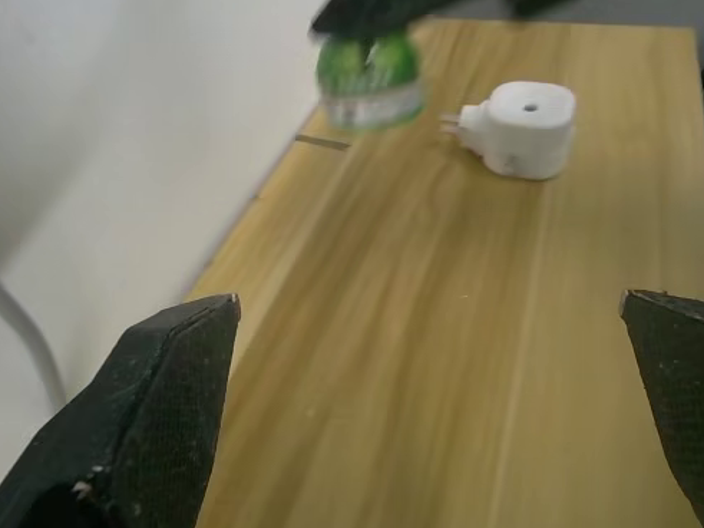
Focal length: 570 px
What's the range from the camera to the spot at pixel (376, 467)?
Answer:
~24.4 centimeters.
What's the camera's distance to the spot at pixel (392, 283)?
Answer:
~31.7 centimeters.
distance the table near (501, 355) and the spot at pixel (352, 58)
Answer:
~15.3 centimeters.
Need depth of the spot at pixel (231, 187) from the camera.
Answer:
~36.2 centimeters.
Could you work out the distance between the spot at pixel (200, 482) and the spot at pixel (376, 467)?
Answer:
~17.8 centimeters.
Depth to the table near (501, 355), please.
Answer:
~27.2 centimeters.
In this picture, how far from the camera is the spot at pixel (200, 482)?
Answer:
~7.9 centimeters.
